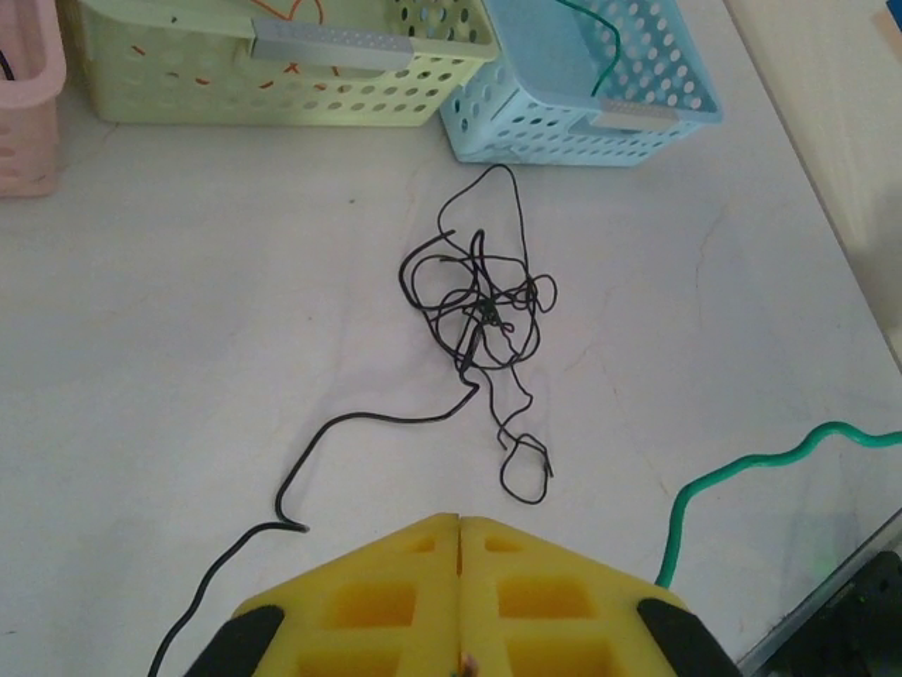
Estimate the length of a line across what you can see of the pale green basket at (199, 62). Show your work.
True size ≈ 19.5 cm
Edge pixels: (82, 62), (484, 62)
Size in the image = 484 - 82 = 402 px
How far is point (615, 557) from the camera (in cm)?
33.9
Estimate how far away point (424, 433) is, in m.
0.303
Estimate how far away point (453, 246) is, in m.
0.343
